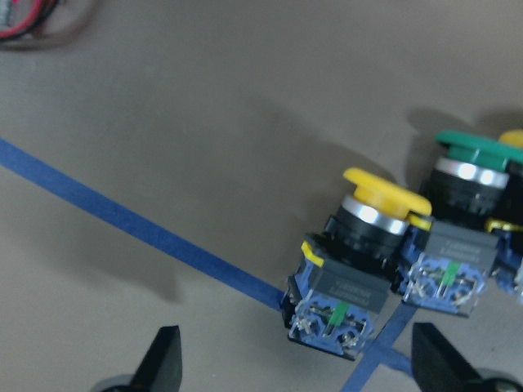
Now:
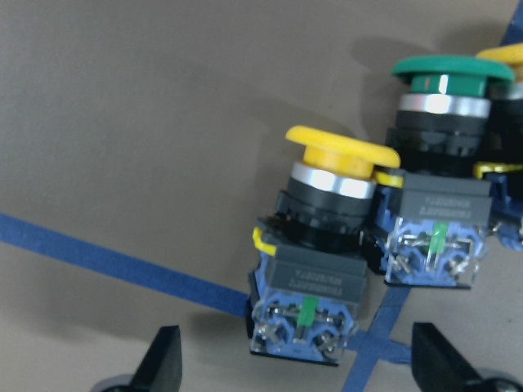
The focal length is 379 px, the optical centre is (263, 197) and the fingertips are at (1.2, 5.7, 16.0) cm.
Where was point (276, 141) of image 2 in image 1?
[331, 174]
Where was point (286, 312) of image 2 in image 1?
[321, 311]
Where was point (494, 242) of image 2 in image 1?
[492, 284]
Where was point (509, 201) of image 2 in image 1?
[510, 253]
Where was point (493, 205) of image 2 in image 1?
[498, 255]
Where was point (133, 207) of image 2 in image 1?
[207, 208]
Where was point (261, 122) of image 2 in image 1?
[322, 158]
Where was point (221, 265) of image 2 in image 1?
[268, 265]
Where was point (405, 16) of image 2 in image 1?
[451, 93]
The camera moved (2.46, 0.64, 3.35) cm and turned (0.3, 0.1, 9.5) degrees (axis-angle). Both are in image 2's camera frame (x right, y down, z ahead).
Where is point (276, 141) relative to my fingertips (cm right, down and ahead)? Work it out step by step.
Same point in image 1: (331, 174)
Lens distortion: small
Without the rotation = (331, 174) rotated by (-0.3, -0.1, -9.5) degrees = (326, 165)
Parallax in x = 326 - 276 = 50 px
Pixels from centre = 326 - 263 = 63 px
Depth = (focal length * move right - pixels from centre * move ahead) / parallax = (379 * 2.46 - 63 * 3.35) / 50 = (932.34 - 211.05) / 50 = 721.29 / 50 = 14.4 cm
Right of the camera = (x - centre x) * depth / focal length = (276 - 263) * 14.4 / 379 = 0.5 cm
Down from the camera = (y - centre y) * depth / focal length = (141 - 197) * 14.4 / 379 = -2.1 cm
Offset = (right, down, depth) - fingertips = (0.5, -2.1, 14.4) - (1.2, 5.7, 16.0) = (-0.7, -7.8, -1.6) cm
If I closed now, would that point be between the fingertips? no
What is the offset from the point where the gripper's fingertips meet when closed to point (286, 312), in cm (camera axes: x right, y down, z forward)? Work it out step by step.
Same point in image 1: (321, 311)
Lens distortion: small
Without the rotation = (321, 311) rotated by (-0.3, -0.1, -9.5) degrees = (339, 302)
Parallax in x = 339 - 286 = 53 px
Pixels from centre = 339 - 263 = 76 px
Depth = (focal length * move right - pixels from centre * move ahead) / parallax = (379 * 2.46 - 76 * 3.35) / 53 = (932.34 - 254.6) / 53 = 677.74 / 53 = 12.8 cm
Right of the camera = (x - centre x) * depth / focal length = (286 - 263) * 12.8 / 379 = 0.8 cm
Down from the camera = (y - centre y) * depth / focal length = (312 - 197) * 12.8 / 379 = 3.9 cm
Offset = (right, down, depth) - fingertips = (0.8, 3.9, 12.8) - (1.2, 5.7, 16.0) = (-0.4, -1.8, -3.2) cm
If I closed now, would that point be between the fingertips? no
